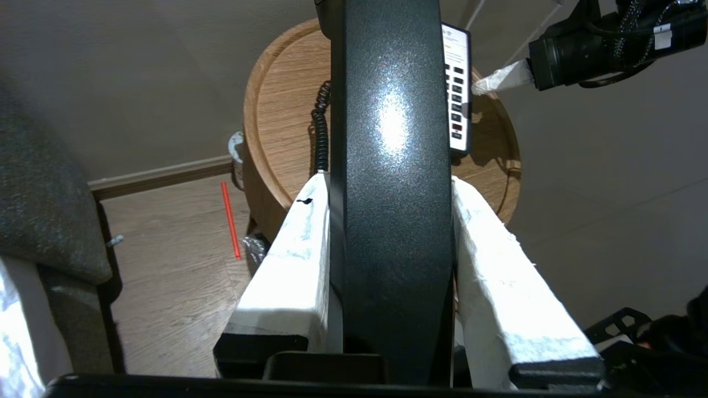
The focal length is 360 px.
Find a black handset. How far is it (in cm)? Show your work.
Pixel: (392, 165)
Edge pixels: (331, 196), (450, 189)
Size in the image = √((450 - 331)² + (196 - 189)²) = 119 px
Physical size ≈ 3.2 cm
Distance from the camera = focal length · physical size / size in the image = 360 · 3.2 / 119 = 9.7 cm
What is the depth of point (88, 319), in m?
0.67
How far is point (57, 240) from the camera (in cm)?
54.6
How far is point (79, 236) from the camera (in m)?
0.65
